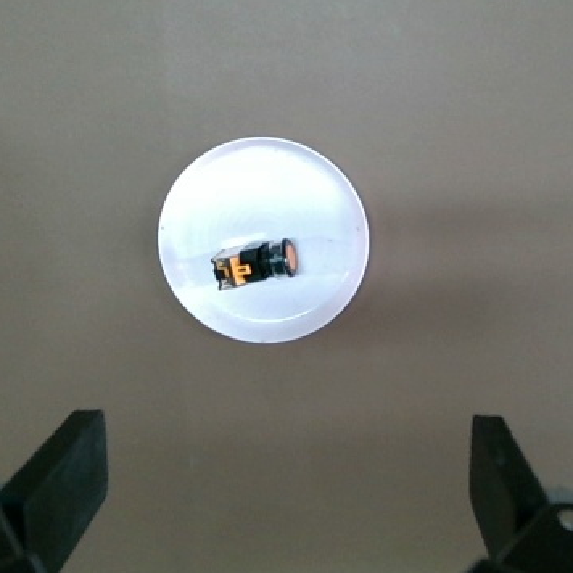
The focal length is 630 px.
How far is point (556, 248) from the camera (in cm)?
56.4
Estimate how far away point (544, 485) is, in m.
0.598
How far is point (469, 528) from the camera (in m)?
0.603
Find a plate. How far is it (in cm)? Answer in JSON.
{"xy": [258, 189], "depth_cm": 55.6}
